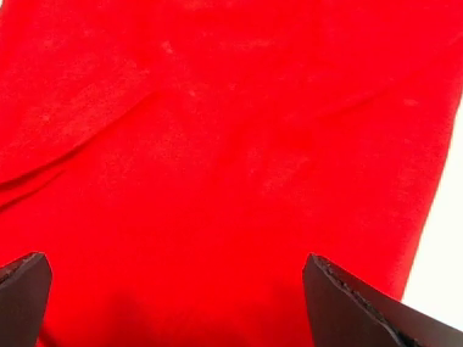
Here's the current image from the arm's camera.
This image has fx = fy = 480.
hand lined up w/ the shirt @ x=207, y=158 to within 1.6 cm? no
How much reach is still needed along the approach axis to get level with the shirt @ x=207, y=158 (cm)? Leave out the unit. 7.5
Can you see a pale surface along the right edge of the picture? Yes, a whitish surface shows along the right edge.
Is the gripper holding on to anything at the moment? No, its fingers are apart and nothing is gripped between them.
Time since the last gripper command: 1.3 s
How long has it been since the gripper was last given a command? 1.3 s
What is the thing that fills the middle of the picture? A piece of red fabric
